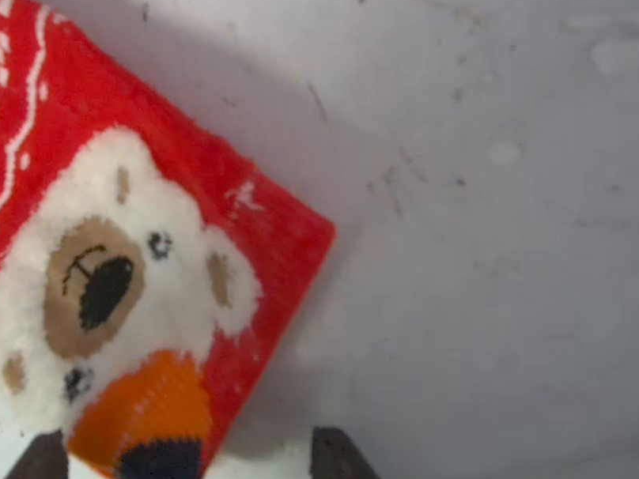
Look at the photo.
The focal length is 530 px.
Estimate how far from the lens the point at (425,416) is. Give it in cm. Around 10.4 centimetres.
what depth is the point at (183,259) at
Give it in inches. Around 3.8 inches.
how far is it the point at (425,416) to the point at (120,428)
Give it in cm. Around 5.3 centimetres.
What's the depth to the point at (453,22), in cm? Around 8.6 centimetres.
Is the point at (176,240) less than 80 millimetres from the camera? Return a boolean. False
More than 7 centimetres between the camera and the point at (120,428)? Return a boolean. True
